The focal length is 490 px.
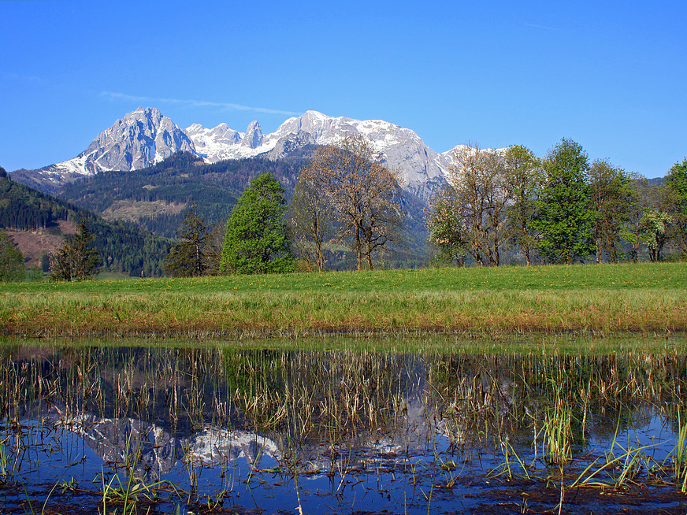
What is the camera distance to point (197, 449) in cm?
814

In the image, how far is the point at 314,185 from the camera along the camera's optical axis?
62.8m

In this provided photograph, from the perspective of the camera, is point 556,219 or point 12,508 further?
point 556,219

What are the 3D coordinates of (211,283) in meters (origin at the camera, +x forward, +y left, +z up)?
(42.44, 11.25, -2.19)

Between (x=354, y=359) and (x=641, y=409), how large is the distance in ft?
23.4

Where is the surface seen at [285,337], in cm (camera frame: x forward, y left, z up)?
(2111, 246, -341)

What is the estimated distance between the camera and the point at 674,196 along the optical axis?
70.5 meters

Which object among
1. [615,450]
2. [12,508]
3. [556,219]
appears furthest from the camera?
[556,219]

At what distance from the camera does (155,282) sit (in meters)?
42.6

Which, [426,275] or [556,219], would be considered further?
[556,219]

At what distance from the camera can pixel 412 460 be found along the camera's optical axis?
7516mm

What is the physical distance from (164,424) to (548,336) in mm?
16122

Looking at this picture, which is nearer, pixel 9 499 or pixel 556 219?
pixel 9 499

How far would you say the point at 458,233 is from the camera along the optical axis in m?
63.3

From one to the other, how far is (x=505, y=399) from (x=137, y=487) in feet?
25.1

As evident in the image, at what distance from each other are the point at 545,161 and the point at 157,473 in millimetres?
67287

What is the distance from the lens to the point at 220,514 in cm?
589

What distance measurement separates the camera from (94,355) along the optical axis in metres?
17.0

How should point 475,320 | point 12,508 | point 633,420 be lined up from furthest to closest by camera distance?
point 475,320 → point 633,420 → point 12,508

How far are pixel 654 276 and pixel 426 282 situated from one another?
1914 cm

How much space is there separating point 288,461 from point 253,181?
59.9m

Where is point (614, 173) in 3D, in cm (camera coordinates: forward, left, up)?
(6571, -3666, 1137)

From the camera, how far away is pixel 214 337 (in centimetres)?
2153
